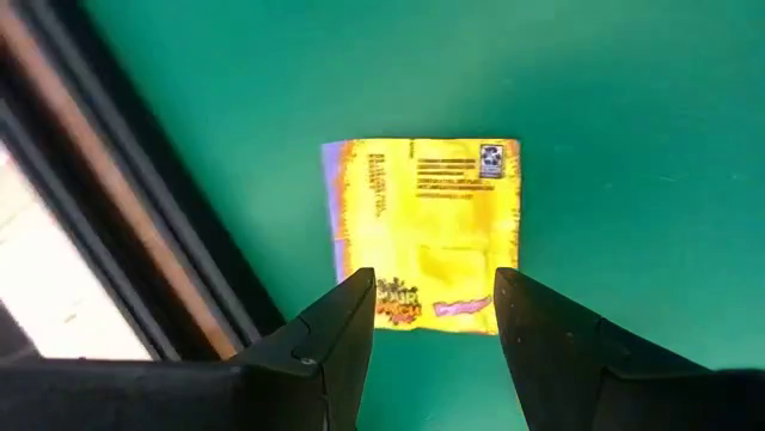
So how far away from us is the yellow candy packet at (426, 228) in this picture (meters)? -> 0.152 m
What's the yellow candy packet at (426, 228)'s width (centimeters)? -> 7.5 cm
